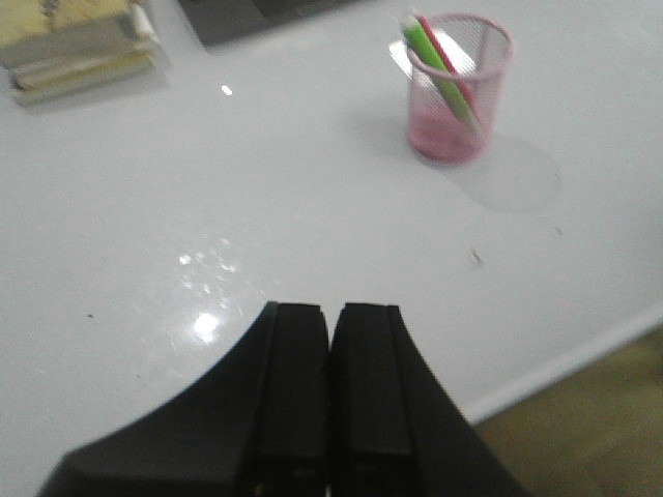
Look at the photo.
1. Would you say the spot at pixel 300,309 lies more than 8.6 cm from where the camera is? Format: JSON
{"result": true}
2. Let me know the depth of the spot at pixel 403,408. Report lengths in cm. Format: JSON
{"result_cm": 8.0}
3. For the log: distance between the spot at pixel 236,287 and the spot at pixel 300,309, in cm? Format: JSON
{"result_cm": 31.0}
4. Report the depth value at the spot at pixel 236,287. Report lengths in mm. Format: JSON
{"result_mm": 413}
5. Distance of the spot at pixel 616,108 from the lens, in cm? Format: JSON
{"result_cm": 50.9}
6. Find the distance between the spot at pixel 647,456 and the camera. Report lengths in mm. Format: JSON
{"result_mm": 993}
